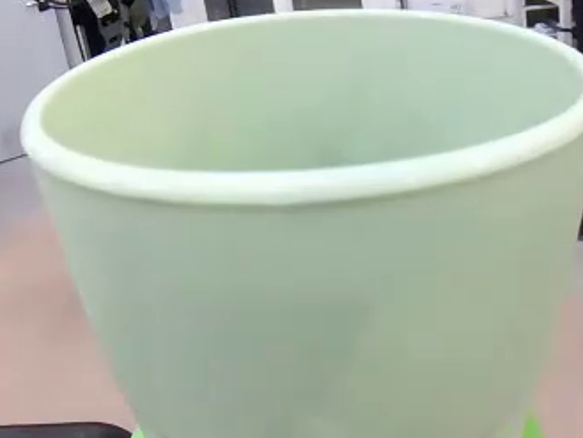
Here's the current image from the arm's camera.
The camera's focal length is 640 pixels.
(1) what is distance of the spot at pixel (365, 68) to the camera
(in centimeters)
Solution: The depth is 12.1 centimeters.
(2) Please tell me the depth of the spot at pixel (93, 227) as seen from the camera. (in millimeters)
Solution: Roughly 66 millimeters.
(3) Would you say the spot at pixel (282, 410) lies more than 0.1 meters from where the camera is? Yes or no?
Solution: no
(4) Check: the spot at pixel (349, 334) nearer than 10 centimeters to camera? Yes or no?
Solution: yes
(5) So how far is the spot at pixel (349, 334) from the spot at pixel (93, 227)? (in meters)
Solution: Close to 0.029 meters.
